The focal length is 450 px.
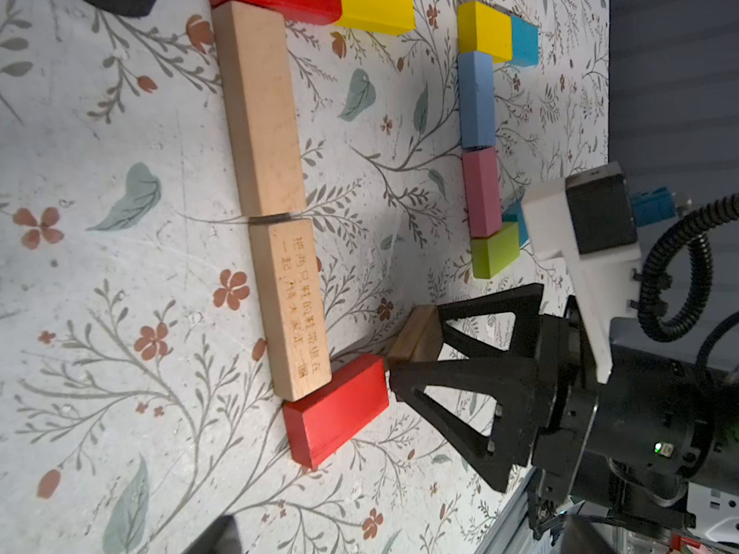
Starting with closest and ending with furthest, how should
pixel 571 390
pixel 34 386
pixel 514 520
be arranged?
pixel 34 386 < pixel 571 390 < pixel 514 520

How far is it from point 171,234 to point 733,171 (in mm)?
743

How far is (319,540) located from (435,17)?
30.4 cm

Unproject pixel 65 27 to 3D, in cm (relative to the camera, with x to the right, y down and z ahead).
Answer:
(-9.2, -7.1, 14.5)

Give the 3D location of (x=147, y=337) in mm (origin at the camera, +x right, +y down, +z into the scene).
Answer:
(-79, 21, 168)

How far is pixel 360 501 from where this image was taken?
261mm

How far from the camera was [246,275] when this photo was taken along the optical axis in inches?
7.78

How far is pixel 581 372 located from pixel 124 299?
19.5cm

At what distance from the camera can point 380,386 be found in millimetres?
248

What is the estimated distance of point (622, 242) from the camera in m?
0.181

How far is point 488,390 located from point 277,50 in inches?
6.58

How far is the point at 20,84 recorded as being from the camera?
0.138 meters

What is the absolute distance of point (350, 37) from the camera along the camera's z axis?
23.9 centimetres

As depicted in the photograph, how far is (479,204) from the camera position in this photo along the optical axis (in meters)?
0.333

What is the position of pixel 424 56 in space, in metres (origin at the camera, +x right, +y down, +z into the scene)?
(0.036, -0.132, 0.289)

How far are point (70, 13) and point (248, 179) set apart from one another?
0.233 ft

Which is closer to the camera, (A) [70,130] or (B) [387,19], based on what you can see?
(A) [70,130]

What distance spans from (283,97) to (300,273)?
70mm

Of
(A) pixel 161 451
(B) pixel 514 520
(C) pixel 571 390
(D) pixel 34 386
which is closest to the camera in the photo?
(D) pixel 34 386

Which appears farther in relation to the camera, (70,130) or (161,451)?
(161,451)

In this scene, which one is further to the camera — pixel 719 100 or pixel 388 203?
pixel 719 100

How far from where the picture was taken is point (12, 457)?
0.458 feet

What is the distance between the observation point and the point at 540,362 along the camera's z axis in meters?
0.213
